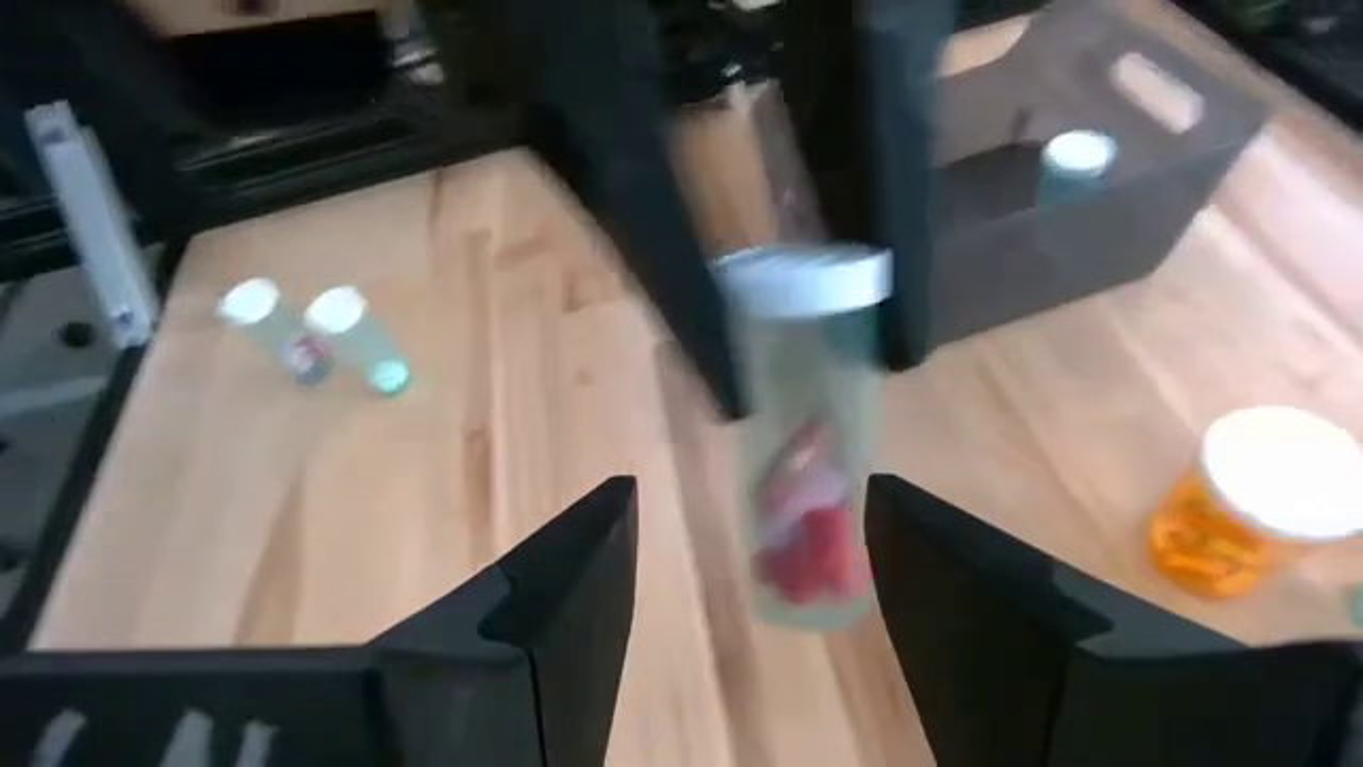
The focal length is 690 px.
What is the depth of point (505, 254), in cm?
42.9
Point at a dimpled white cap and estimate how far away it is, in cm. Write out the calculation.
Location: (248, 301)
Endpoints: (231, 321), (270, 282)
Size in pixels = sqrt((270 - 231)^2 + (321 - 282)^2) = 55 px
Real size ≈ 2.7 cm
Depth = focal length * real size / size in pixels = 690 * 2.7 / 55 = 33.9 cm
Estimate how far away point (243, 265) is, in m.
0.465
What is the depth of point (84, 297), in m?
0.472
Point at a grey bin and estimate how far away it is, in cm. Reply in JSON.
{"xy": [1029, 252], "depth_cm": 29.0}
